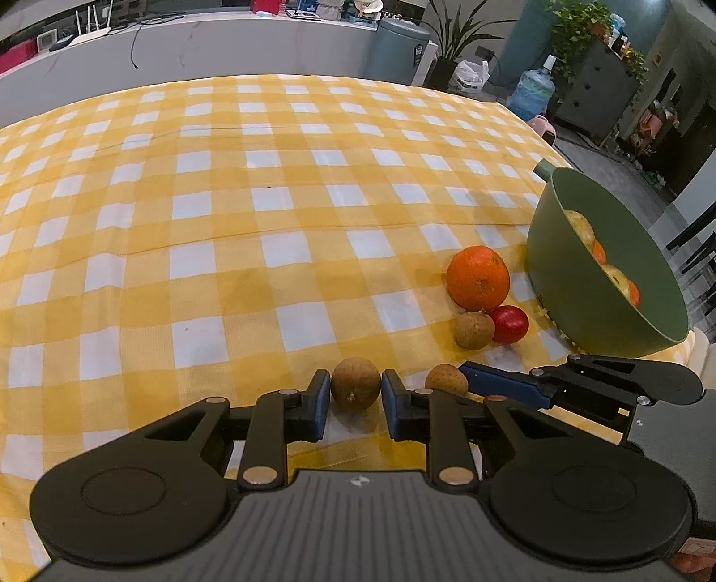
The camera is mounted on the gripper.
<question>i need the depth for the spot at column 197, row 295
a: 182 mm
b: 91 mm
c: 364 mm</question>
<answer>a</answer>
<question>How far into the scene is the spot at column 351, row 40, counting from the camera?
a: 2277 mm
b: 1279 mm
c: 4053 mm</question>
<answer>b</answer>
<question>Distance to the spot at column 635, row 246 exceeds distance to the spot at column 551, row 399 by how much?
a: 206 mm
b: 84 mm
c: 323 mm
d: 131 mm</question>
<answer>d</answer>
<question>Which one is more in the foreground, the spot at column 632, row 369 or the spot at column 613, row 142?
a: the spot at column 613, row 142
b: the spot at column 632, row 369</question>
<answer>b</answer>
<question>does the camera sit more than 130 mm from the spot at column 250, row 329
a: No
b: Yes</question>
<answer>b</answer>
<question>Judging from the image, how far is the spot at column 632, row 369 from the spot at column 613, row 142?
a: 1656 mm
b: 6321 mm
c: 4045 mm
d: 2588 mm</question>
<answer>c</answer>
